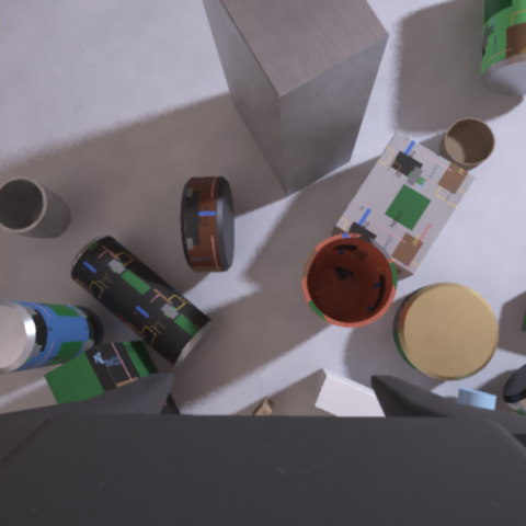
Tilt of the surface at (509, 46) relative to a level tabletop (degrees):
44
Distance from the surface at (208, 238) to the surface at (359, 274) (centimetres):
14.7
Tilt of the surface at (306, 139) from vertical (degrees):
0
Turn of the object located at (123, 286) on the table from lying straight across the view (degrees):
39
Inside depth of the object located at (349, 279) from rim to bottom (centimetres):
10.5
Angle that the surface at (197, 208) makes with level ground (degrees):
7
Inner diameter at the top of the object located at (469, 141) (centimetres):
4.3
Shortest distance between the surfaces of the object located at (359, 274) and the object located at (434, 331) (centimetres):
2.7
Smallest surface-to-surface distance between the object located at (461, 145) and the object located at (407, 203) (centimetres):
1.9
